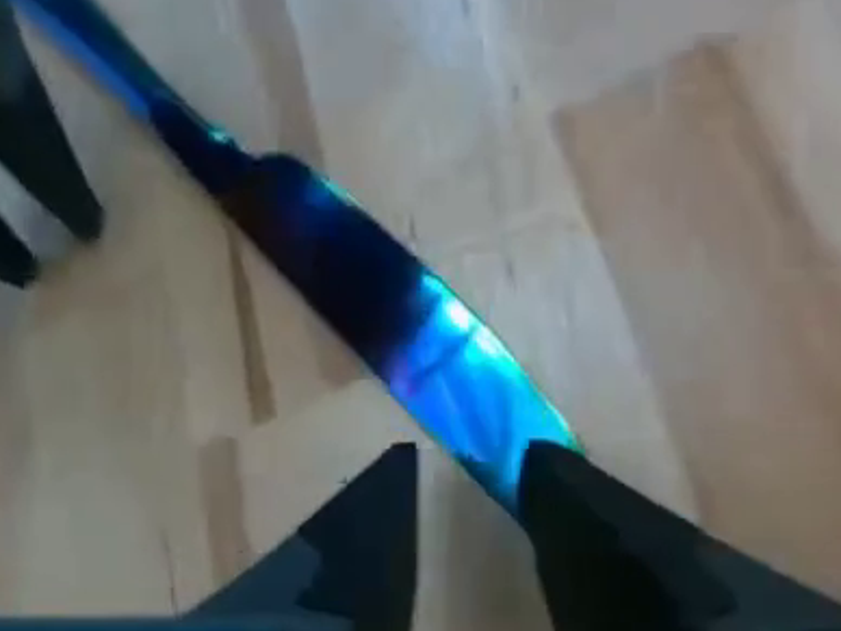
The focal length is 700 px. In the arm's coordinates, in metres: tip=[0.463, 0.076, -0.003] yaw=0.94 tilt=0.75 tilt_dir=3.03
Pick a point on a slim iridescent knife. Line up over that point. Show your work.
Slim iridescent knife: at (447, 367)
Spot straight below the gripper: (494, 476)
Gap right in the picture ~ -0.007 m
Gap up in the picture ~ 0.018 m
Picture right, in the arm's axes = (cos(yaw), sin(yaw)) = (cos(0.94), sin(0.94)) = (0.590, 0.808)
Picture up, in the arm's axes = (-sin(yaw), cos(yaw)) = (-0.808, 0.590)
Move = gap right * picture right + gap up * picture up = -0.007 * (0.590, 0.808) + 0.018 * (-0.808, 0.590) = (-0.019, 0.005) m
New position = tip + move = (0.463, 0.076) + (-0.019, 0.005) = (0.444, 0.081) m
Distance to move = sqrt((-0.019)**2 + 0.005**2) = 0.01965 m
Lined up before moving (within 0.02 m)? 0.01965 < 0.02, so yes
